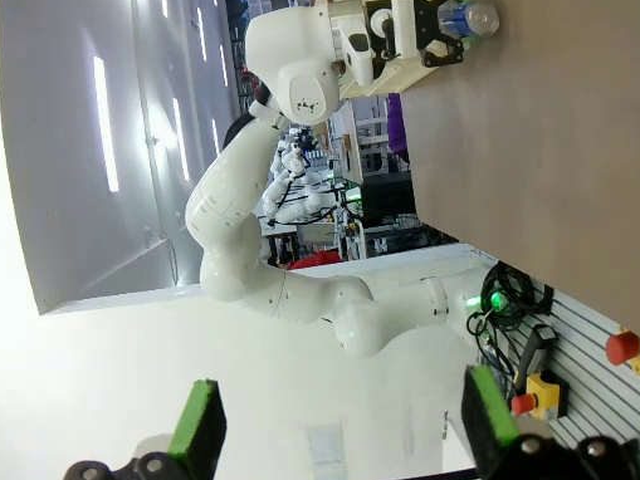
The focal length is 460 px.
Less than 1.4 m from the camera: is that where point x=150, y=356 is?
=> no
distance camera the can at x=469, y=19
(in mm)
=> 538 mm
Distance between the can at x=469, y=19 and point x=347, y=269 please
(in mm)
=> 1695 mm
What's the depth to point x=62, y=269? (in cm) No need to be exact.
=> 228 cm
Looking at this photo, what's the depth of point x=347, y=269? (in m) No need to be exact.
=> 2.17 m
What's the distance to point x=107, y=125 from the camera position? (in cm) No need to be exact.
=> 314 cm
